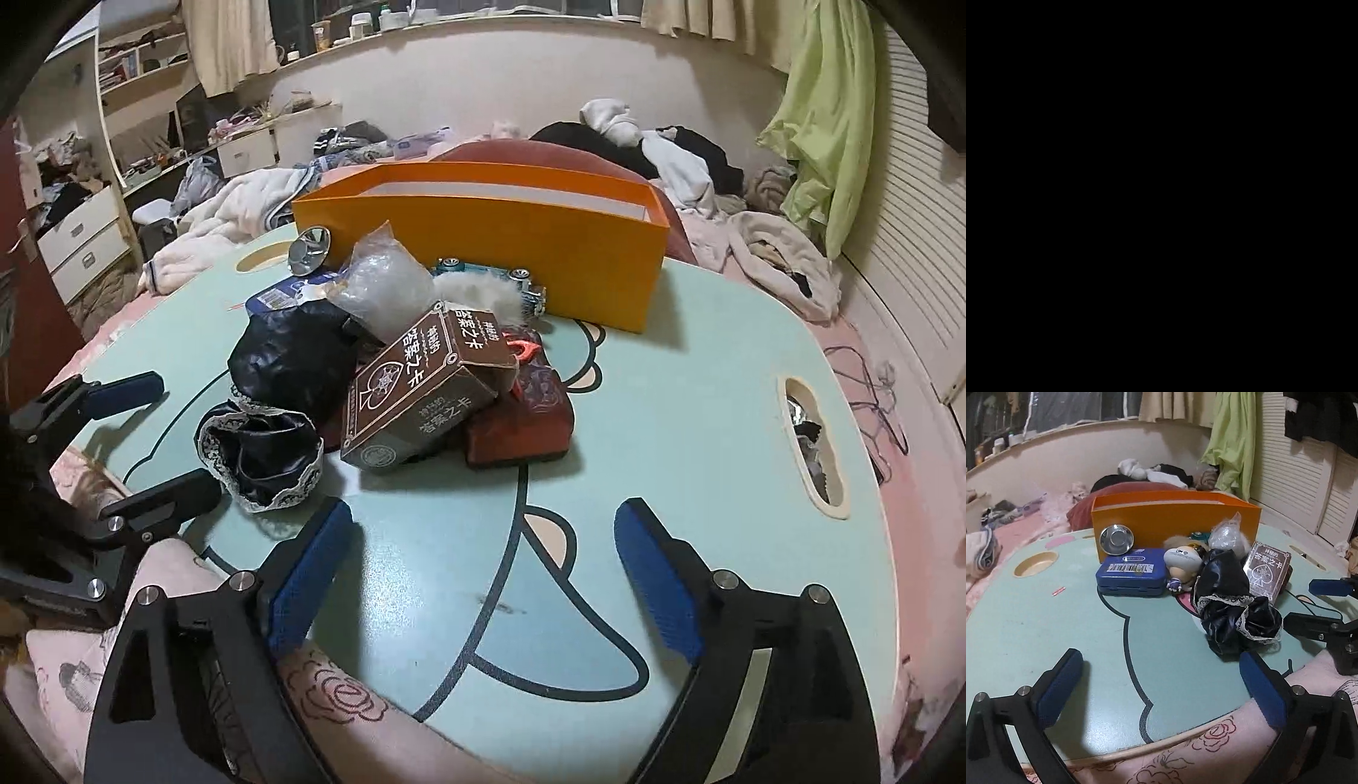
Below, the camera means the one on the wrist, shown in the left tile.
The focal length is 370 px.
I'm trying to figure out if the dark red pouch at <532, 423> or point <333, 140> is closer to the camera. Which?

the dark red pouch at <532, 423>

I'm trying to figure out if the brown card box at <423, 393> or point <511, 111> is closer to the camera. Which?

the brown card box at <423, 393>

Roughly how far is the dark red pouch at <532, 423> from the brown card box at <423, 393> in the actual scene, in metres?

about 0.037 metres

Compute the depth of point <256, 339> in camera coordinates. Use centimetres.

about 12.5 centimetres

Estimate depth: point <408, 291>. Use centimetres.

about 13.4 centimetres

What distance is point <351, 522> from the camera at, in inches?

about 4.4 inches

